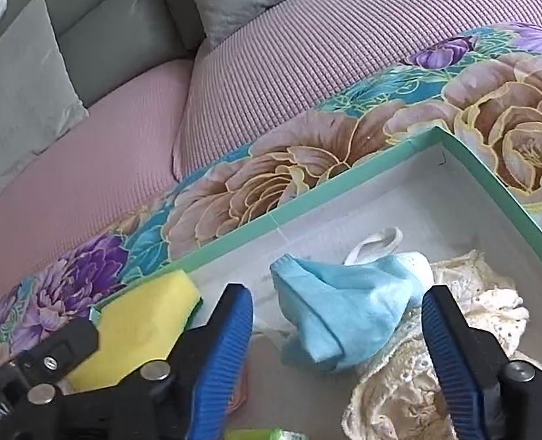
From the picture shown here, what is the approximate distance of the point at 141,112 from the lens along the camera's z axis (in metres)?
0.66

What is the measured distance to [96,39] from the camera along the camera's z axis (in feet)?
2.76

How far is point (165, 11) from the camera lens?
0.85 meters

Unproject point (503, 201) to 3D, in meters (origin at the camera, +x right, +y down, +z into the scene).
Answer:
(0.120, -0.008, 0.185)

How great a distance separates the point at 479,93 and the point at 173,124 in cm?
48.3

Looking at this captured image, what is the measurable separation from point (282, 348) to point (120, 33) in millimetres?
878

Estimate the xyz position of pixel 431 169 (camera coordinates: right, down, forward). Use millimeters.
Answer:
(104, -32, 247)

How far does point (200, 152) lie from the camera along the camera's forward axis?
48.5 centimetres

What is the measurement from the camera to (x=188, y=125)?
547mm

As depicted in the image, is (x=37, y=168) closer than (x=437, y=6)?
No

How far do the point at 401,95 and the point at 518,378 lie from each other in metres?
0.29

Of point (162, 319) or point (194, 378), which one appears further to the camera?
point (162, 319)

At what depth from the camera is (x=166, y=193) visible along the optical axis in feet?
1.37

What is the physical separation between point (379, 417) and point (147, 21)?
0.95m

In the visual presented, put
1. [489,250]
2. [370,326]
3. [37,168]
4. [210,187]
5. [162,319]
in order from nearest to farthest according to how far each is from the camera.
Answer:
[370,326] < [489,250] < [162,319] < [210,187] < [37,168]

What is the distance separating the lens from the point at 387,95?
0.33 meters

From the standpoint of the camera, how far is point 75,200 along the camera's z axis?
542 mm

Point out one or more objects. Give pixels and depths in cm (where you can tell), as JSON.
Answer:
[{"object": "sponge", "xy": [142, 328], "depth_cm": 21.8}, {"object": "light blue face mask", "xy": [346, 308], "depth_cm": 13.4}, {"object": "cream lace cloth", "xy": [425, 414]}, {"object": "box", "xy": [326, 191], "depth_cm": 25.4}]
